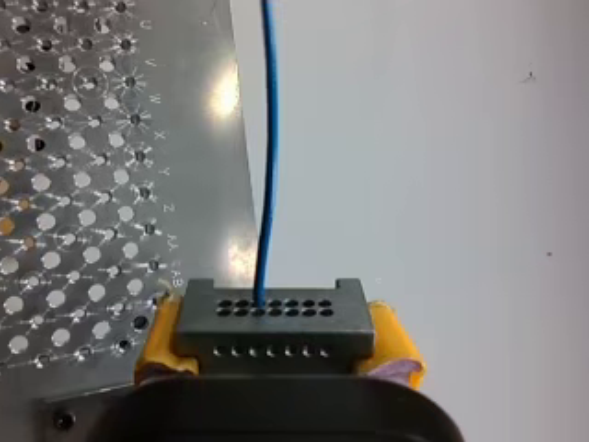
| the perforated table at [13, 185] camera distance | 0.275 m |
| the spot at pixel [242, 115] camera distance | 0.321 m |
| the spot at pixel [518, 148] camera distance | 0.402 m |
| the spot at pixel [142, 234] camera distance | 0.298 m |
| the spot at pixel [426, 142] camera distance | 0.371 m |
| the spot at pixel [129, 275] camera distance | 0.294 m |
